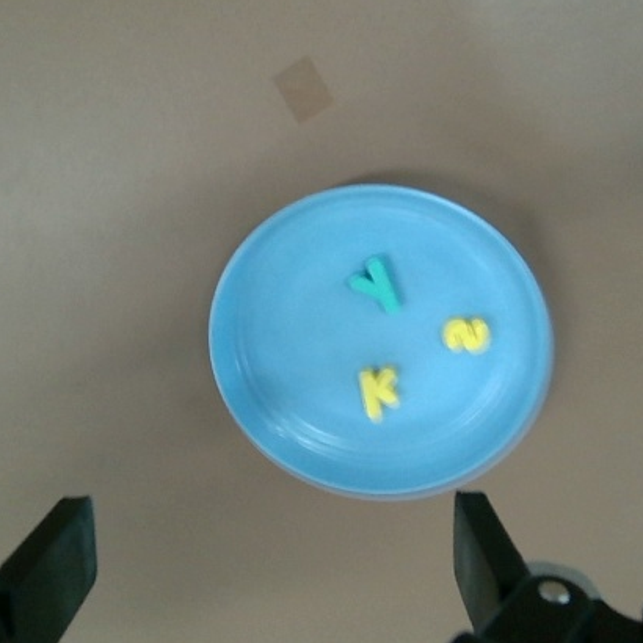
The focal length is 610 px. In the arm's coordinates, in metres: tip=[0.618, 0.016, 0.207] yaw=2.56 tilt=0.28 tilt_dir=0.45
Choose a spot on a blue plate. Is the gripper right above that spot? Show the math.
Blue plate: at (287, 364)
Where the gripper would land: (349, 266)
Error right in the image ≈ -0.039 m
Error up in the image ≈ -0.065 m
Image right, in the arm's axes = (cos(yaw), sin(yaw)) = (cos(2.56), sin(2.56)) = (-0.836, 0.549)
Image up, in the arm's axes = (-sin(yaw), cos(yaw)) = (-0.549, -0.836)
Move = error right * image right + error up * image up = -0.039 * (-0.836, 0.549) + (-0.065) * (-0.549, -0.836) = (0.068, 0.033) m
Goal = tip + move = (0.618, 0.016) + (0.068, 0.033) = (0.686, 0.049) m
Length of the move = sqrt(0.068^2 + 0.033^2) = 0.076 m
Lined up (within 0.02 m)? 0.076 >= 0.02, so no
